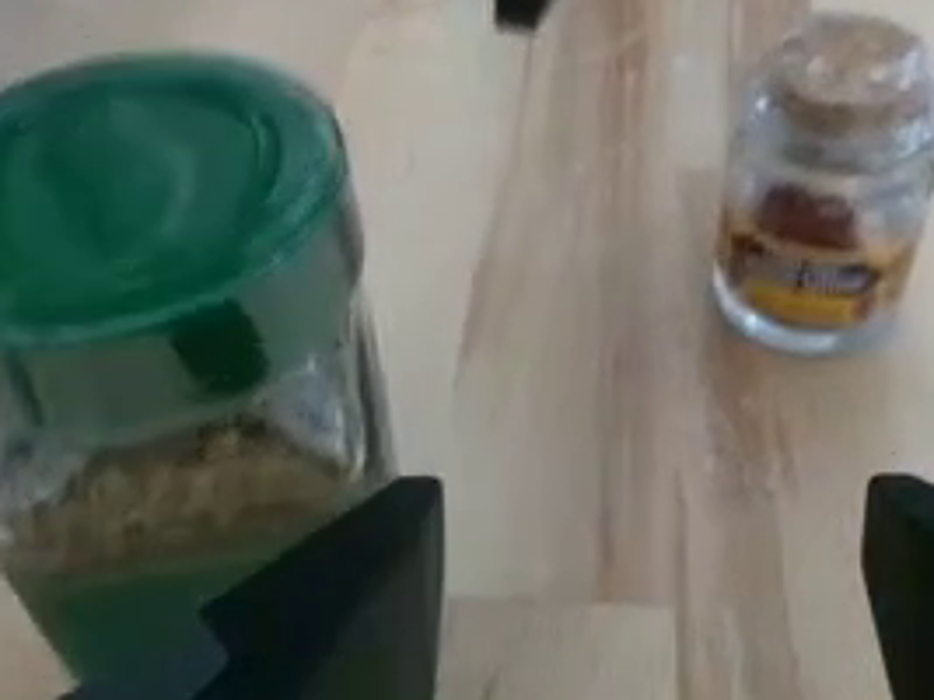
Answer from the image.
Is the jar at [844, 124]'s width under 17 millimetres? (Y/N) N.
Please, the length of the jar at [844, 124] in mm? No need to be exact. Looks like 67 millimetres.
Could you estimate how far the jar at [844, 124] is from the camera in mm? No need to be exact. It's about 206 millimetres away.
